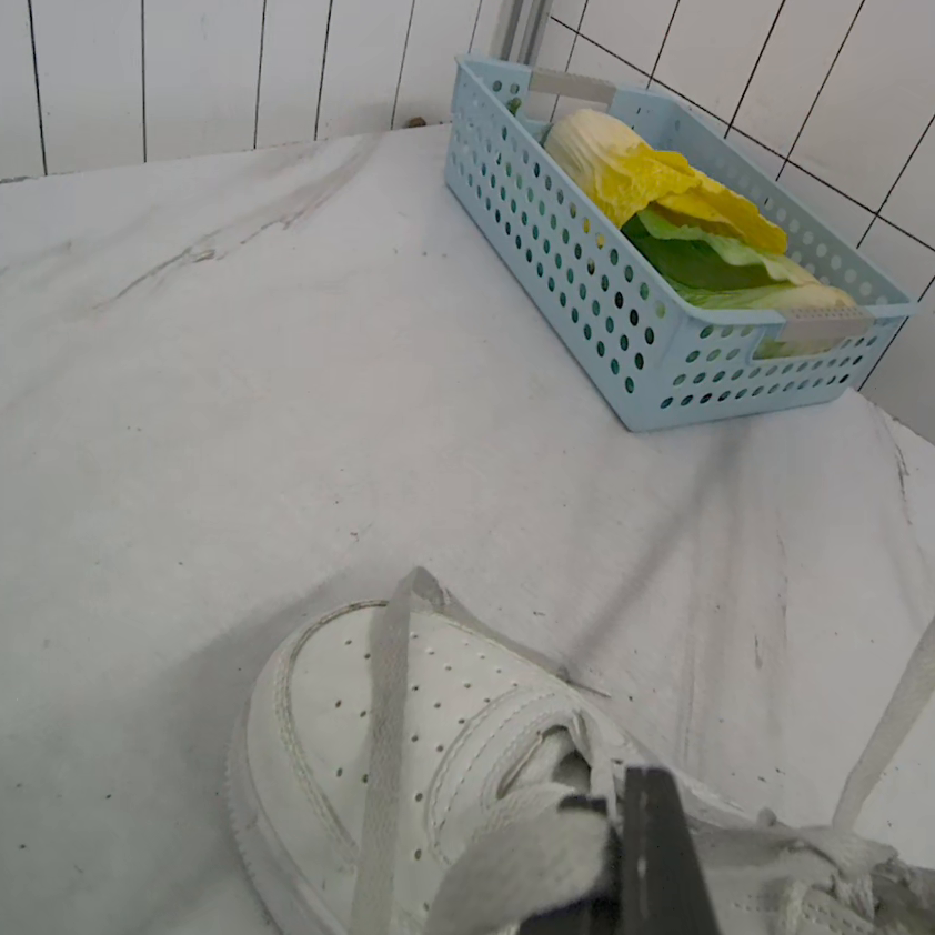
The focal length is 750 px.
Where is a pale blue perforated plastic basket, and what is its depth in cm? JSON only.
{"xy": [682, 363], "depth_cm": 37.0}
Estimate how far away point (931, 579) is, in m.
0.40
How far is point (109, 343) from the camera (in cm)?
31.4
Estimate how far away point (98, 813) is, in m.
0.20
